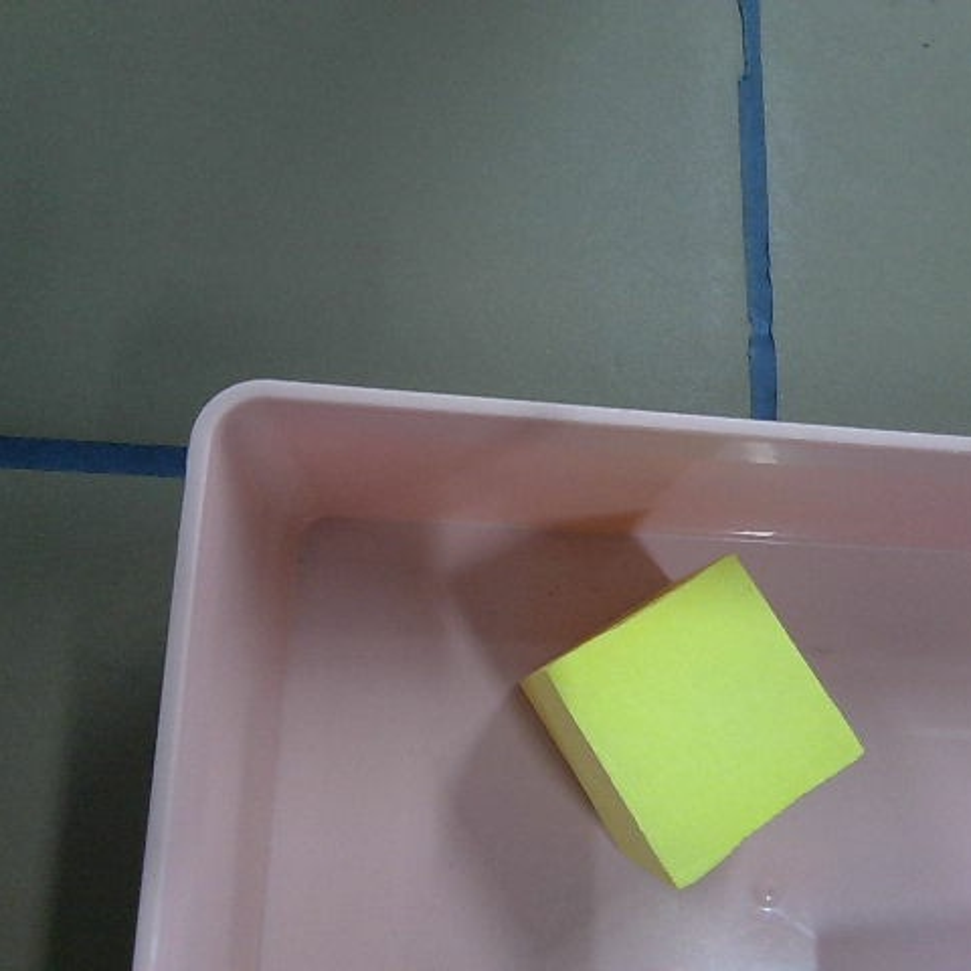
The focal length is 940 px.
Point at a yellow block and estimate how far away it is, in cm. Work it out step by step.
Pixel: (692, 719)
Edge pixels: (623, 619), (760, 826)
Span in pixels = √((760 − 623)² + (826 − 619)²) = 248 px
Physical span ≈ 6.3 cm
Distance from the camera = focal length × physical span ÷ span in pixels = 940 × 6.3 ÷ 248 = 23.9 cm
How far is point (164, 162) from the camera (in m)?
0.318
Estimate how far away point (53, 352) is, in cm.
29.9
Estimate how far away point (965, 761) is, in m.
0.314
